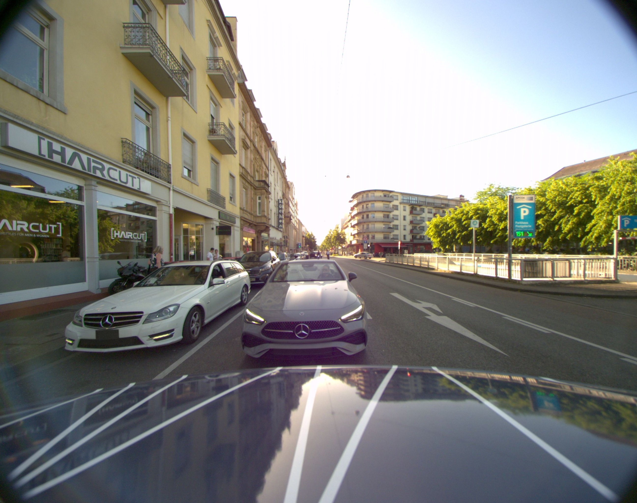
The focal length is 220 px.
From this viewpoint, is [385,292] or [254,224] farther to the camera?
[254,224]

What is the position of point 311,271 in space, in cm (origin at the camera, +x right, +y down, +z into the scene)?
(-17, 36, 462)

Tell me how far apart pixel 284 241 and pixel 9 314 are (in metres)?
34.2

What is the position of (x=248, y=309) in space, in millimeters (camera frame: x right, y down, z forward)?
(-1099, 856, 3464)

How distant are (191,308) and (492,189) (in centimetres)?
5137

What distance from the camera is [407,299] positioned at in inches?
295

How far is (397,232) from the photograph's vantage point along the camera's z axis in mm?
63529

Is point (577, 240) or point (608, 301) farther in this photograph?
point (577, 240)

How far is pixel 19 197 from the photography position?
5191 mm

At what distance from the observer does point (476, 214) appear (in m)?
27.1

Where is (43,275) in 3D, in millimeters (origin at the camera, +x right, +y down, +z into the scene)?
(-7003, 540, 5674)

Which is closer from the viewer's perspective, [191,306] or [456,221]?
[191,306]

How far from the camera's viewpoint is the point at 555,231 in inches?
741

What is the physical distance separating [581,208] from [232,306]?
24.5 meters

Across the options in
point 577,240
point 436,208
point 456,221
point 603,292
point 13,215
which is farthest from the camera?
point 436,208

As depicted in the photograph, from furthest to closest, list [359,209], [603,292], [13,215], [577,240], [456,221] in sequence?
1. [359,209]
2. [456,221]
3. [577,240]
4. [13,215]
5. [603,292]

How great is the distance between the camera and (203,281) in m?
5.39

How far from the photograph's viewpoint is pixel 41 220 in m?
9.63

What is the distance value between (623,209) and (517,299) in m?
13.2

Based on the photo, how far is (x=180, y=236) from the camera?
13416 millimetres

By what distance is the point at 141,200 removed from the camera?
868cm

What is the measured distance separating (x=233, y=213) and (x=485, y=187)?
156 feet

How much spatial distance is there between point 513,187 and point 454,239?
969 inches
